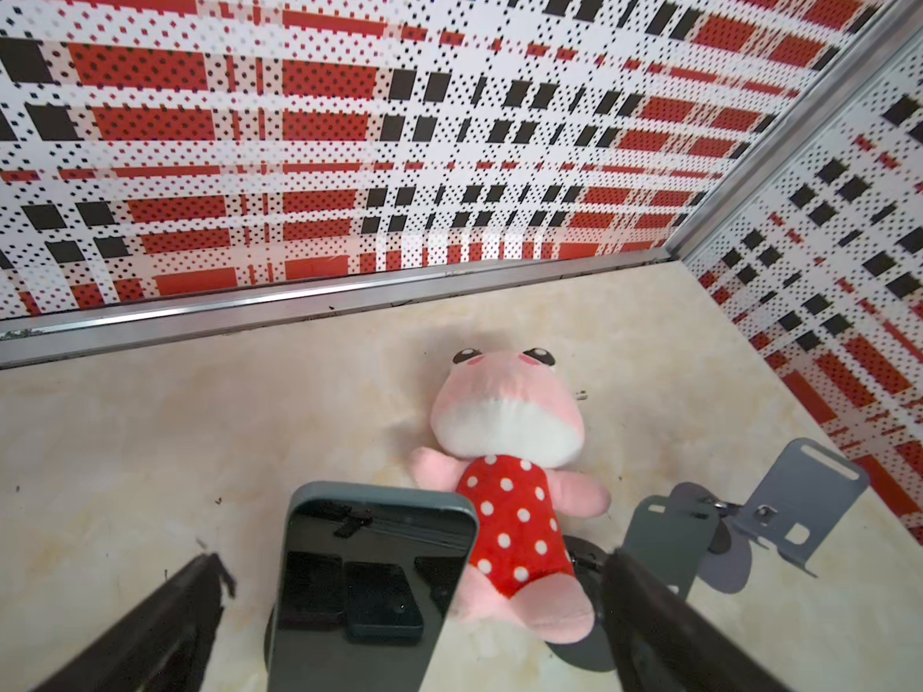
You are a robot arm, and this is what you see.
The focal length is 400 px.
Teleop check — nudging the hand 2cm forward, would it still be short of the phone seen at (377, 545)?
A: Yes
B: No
A
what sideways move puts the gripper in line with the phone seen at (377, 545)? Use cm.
left by 1.2cm
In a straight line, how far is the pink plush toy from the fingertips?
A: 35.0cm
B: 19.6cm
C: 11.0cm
B
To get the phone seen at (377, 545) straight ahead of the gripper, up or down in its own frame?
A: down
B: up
A
